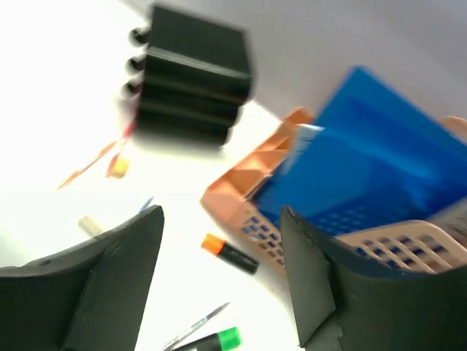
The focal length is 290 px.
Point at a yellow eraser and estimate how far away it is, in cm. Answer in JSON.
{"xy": [119, 170], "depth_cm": 50.1}
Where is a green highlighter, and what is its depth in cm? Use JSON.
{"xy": [226, 340], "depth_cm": 40.7}
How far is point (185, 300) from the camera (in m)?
0.430
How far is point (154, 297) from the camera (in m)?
0.093
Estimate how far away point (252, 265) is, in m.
0.489
